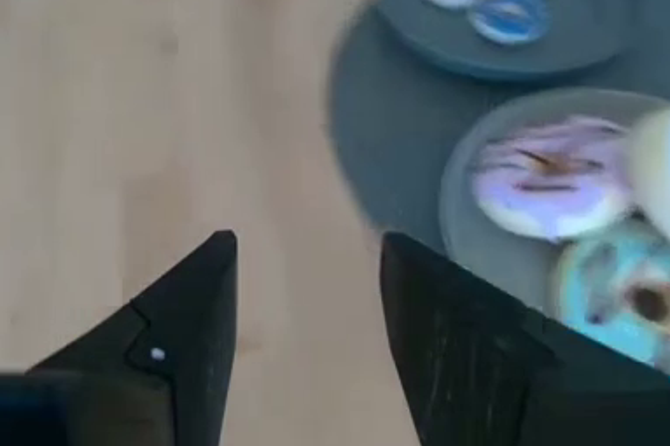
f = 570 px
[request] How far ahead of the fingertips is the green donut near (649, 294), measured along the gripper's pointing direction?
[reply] About 5.4 inches.
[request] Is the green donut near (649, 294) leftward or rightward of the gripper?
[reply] Right.
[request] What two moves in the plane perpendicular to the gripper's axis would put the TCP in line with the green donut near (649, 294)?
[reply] Right 6.9 inches; down 3.7 inches.
